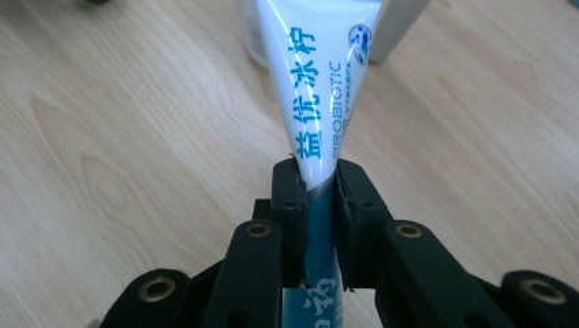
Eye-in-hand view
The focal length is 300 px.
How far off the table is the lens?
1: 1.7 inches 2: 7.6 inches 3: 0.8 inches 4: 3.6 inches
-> 2
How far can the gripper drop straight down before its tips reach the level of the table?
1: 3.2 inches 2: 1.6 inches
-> 1
